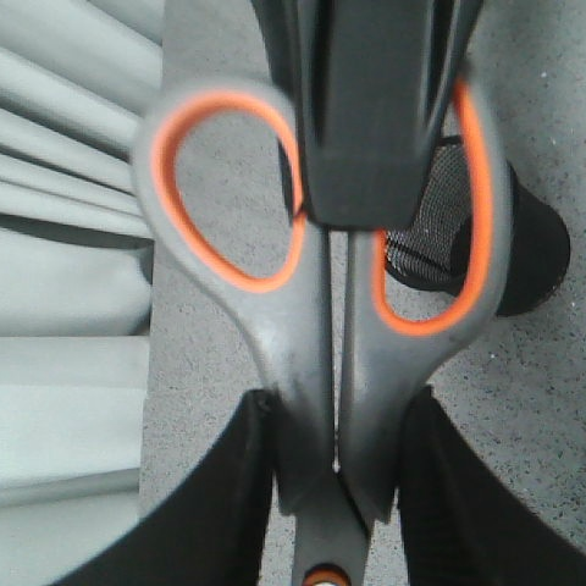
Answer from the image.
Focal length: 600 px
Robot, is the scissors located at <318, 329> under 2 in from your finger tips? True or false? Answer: True
